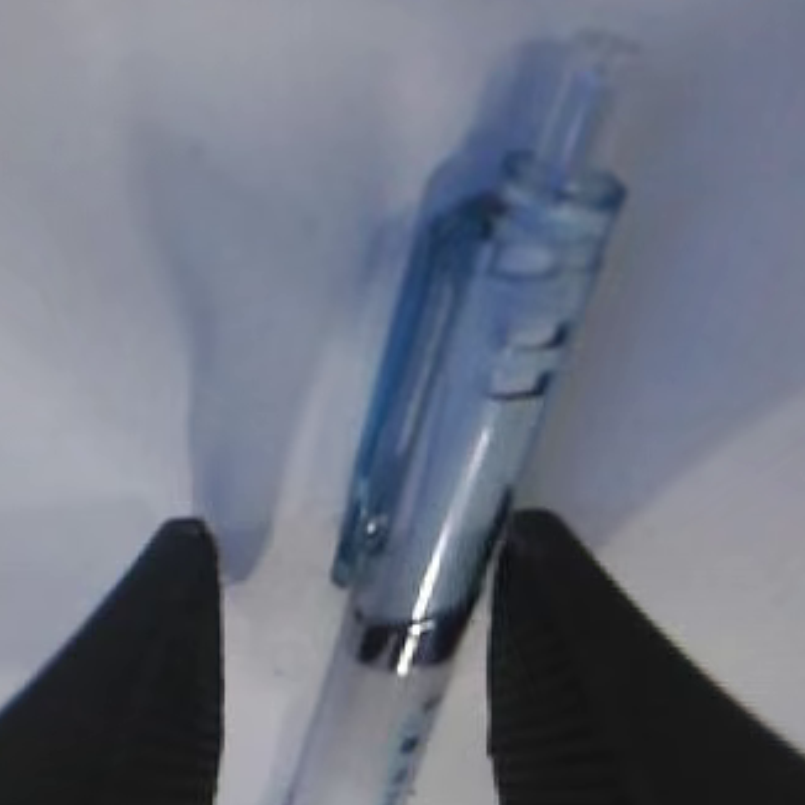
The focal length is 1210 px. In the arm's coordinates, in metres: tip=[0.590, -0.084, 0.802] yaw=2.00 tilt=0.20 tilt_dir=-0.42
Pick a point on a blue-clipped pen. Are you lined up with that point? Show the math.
Blue-clipped pen: at (458, 465)
Going straight down, the gripper lands at: (346, 549)
Gap right in the image: about 0.011 m
Gap up in the image: about 0.016 m
Image right, in the arm's axes = (cos(yaw), sin(yaw)) = (cos(2.00), sin(2.00)) = (-0.416, 0.909)
Image up, in the arm's axes = (-sin(yaw), cos(yaw)) = (-0.909, -0.416)
Move = gap right * image right + gap up * image up = 0.011 * (-0.416, 0.909) + 0.016 * (-0.909, -0.416) = (-0.019, 0.003) m
Goal = tip + move = (0.590, -0.084) + (-0.019, 0.003) = (0.571, -0.081) m
Distance to move = sqrt((-0.019)^2 + 0.003^2) = 0.019 m
Lined up (within 0.02 m)? 0.019 < 0.02, so yes
